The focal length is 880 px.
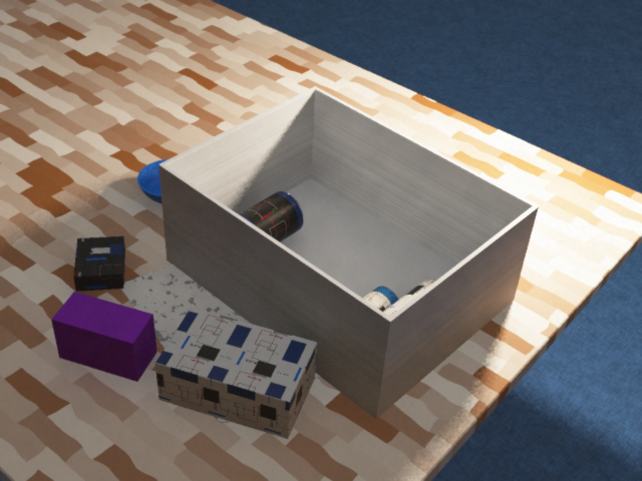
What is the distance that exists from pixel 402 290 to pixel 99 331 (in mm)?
426

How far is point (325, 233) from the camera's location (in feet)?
4.37

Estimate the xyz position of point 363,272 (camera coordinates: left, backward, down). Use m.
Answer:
(-0.062, -1.271, 0.046)

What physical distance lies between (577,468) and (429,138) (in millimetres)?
787

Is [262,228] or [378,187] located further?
[378,187]

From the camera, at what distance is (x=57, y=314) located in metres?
1.08

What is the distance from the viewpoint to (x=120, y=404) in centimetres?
107.2

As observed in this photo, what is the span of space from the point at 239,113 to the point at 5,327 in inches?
23.85

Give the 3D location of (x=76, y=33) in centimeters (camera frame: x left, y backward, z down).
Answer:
(49.3, -177.6, -41.8)

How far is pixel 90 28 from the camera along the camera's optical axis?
179.5 centimetres

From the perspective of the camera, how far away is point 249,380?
3.350 feet

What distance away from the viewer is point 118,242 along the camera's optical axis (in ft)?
4.12

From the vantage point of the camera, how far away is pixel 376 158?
4.283 ft

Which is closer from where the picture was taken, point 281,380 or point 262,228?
point 281,380

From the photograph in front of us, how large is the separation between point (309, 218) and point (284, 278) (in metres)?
0.29

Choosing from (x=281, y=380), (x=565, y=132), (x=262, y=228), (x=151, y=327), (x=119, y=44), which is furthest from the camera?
(x=565, y=132)

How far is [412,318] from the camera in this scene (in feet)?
3.30

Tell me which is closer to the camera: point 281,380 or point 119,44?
point 281,380

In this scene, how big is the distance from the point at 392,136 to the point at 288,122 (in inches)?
6.53

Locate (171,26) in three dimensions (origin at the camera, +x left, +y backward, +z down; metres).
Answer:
(0.310, -1.819, -0.442)

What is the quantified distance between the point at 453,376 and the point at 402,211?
0.29 metres

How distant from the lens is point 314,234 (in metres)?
1.33

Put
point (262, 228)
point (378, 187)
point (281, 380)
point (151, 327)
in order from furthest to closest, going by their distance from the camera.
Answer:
1. point (378, 187)
2. point (262, 228)
3. point (151, 327)
4. point (281, 380)
